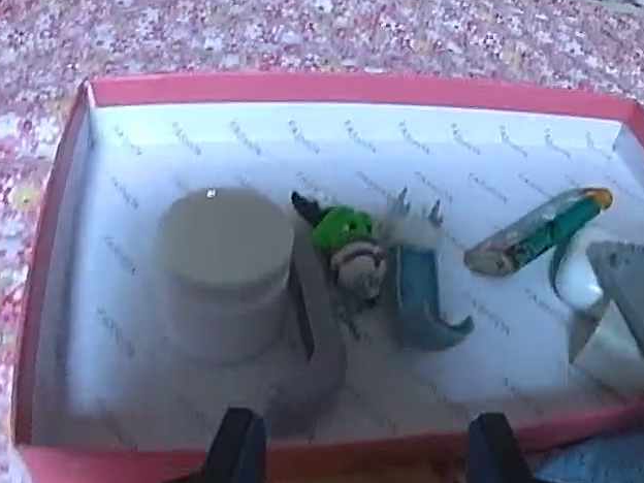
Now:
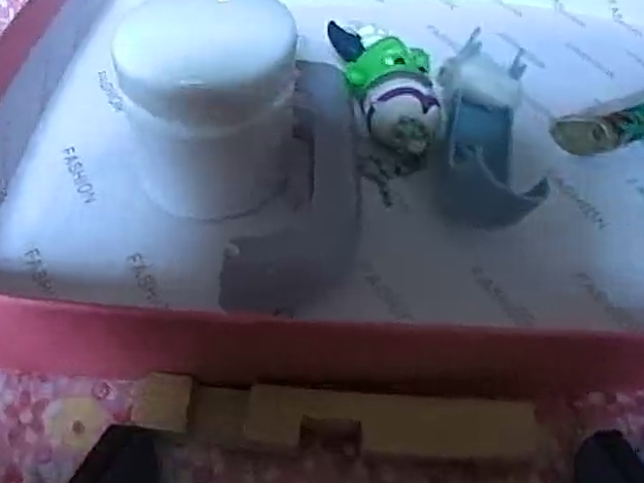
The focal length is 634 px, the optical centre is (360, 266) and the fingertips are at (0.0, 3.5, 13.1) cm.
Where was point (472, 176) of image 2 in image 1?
[415, 313]
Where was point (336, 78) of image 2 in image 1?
[303, 237]
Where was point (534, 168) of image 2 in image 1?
[455, 295]
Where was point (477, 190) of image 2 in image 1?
[420, 324]
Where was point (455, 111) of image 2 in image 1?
[396, 258]
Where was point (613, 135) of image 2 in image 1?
[511, 264]
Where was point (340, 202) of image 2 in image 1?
[331, 347]
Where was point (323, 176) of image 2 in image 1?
[318, 331]
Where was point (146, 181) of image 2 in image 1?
[170, 332]
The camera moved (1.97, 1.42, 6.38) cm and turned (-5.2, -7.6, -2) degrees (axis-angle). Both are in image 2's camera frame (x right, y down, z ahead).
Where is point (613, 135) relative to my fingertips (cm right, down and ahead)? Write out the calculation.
In image 1: (511, 264)
Lens distortion: too large to triangulate
Depth ~ 16.4 cm
Right of the camera ~ 7.0 cm
Down from the camera ~ -3.6 cm
Offset = (right, down, depth) - fingertips = (7.0, -3.6, 16.4) - (0.0, 3.5, 13.1) = (7.0, -7.1, 3.3) cm
Is that point where the fingertips would close? no
